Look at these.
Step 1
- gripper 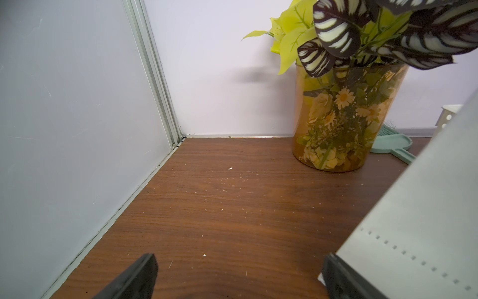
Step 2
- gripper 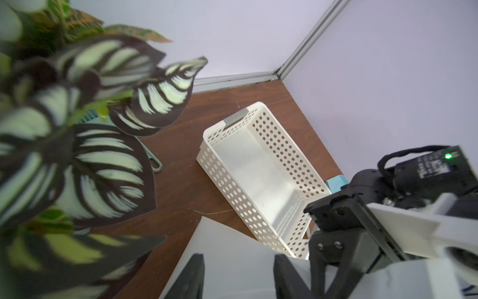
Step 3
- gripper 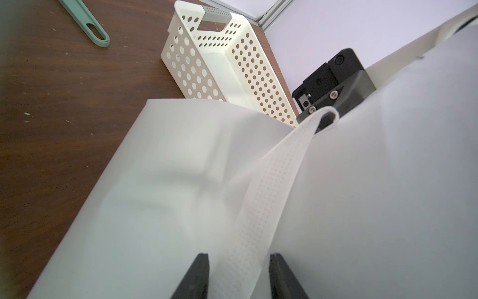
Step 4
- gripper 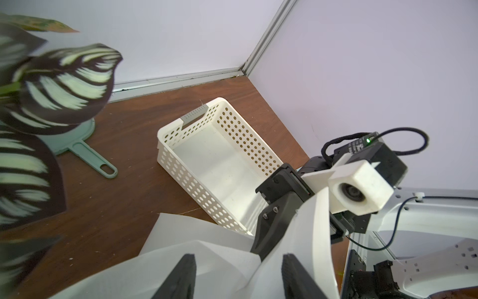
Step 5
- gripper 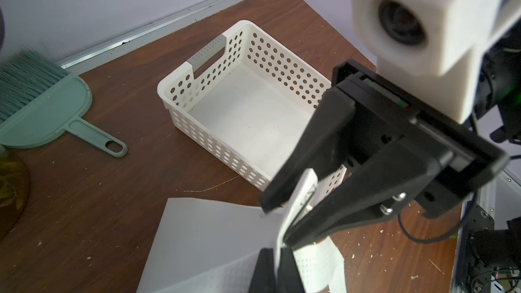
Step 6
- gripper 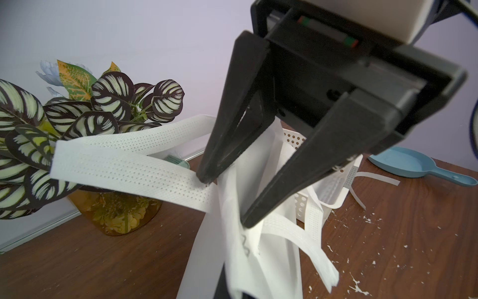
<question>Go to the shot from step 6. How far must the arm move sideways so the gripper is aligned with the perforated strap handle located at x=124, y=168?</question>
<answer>Left by 6.6 cm.</answer>
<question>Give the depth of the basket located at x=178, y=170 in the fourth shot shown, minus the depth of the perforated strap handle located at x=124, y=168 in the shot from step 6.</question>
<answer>22.3 cm.</answer>
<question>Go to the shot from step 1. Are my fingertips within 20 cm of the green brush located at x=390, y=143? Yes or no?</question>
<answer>No.</answer>
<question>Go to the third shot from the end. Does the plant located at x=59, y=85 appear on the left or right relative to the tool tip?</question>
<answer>Left.</answer>
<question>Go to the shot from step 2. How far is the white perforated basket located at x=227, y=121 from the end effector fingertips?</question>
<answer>Approx. 27.7 cm.</answer>
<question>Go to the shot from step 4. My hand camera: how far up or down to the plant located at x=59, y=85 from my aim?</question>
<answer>Up by 8.2 cm.</answer>
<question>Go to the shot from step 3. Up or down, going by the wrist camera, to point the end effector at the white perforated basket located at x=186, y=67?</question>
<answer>Up.</answer>
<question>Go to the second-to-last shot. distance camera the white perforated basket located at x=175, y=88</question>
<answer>Approx. 28.3 cm.</answer>
